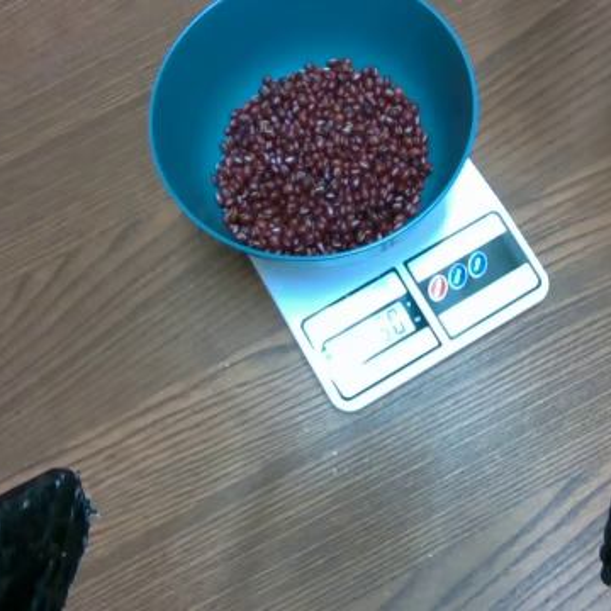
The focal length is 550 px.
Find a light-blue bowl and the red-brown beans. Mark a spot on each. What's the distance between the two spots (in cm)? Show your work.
Light-blue bowl: pixel (187, 102), depth ≈ 30.7 cm
Red-brown beans: pixel (318, 153), depth ≈ 32.5 cm
Offset in the image plane ≈ 7.6 cm
Depth offset = 32.5 - 30.7 = 1.8 cm
Straight-line distance = sqrt(offset in the image plane^2 + depth offset^2) = sqrt(7.6^2 + 1.8^2) = 7.8 cm
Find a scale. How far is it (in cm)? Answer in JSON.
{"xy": [394, 323], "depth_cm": 33.4}
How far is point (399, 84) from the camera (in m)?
0.337
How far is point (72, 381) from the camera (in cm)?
35.6
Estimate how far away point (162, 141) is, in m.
0.283
